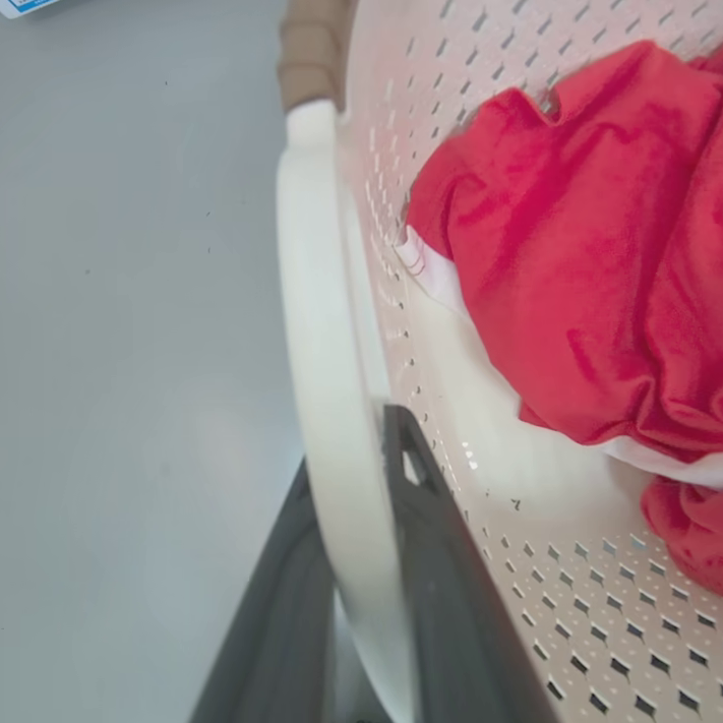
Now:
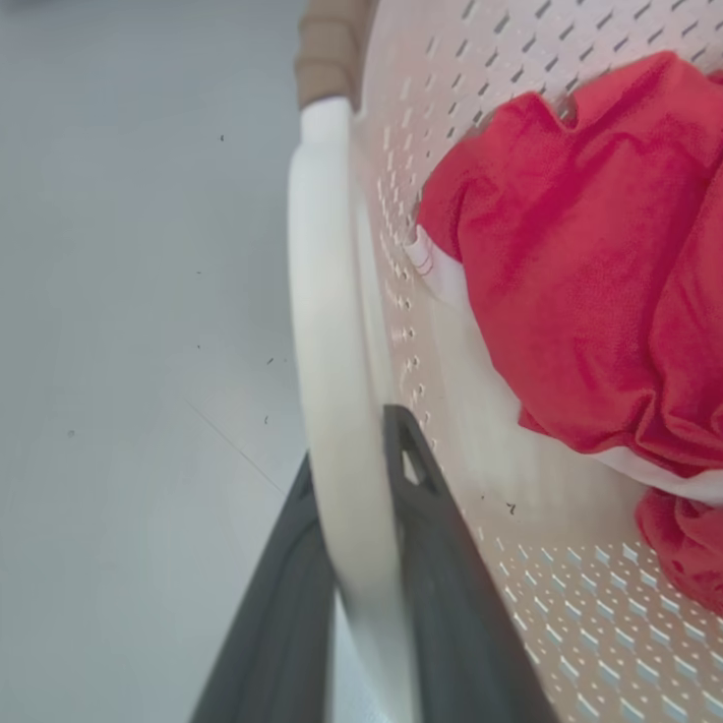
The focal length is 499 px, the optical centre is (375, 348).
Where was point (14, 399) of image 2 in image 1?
[77, 250]
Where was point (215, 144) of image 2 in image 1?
[183, 99]
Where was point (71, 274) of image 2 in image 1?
[108, 175]
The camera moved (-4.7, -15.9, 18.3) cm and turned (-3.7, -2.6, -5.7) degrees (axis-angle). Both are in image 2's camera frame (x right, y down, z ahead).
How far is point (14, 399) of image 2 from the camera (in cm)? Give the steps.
In image 1: (77, 250)
Lens distortion: small
With the camera's turn undone = (77, 250) rotated by (3.7, 2.6, 5.7) degrees = (115, 191)
Disparity in y = 191 − 399 = -208 px
Pixels from centre = 191 − 348 = -157 px
Depth = (focal length × move down − pixels from centre × move ahead) ÷ disparity = (499 × (-15.9) − (-157) × 18.3) ÷ (-208) = (-7934.1 − (-2873.1)) ÷ (-208) = -5061 ÷ (-208) = 24.3 cm
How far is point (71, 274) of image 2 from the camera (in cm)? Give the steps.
In image 1: (108, 175)
Lens distortion: small
With the camera's turn undone = (108, 175) rotated by (3.7, 2.6, 5.7) degrees = (150, 117)
Disparity in y = 117 − 274 = -157 px
Pixels from centre = 117 − 348 = -231 px
Depth = (focal length × move down − pixels from centre × move ahead) ÷ disparity = (499 × (-15.9) − (-231) × 18.3) ÷ (-157) = (-7934.1 − (-4227.3)) ÷ (-157) = -3706.8 ÷ (-157) = 23.6 cm
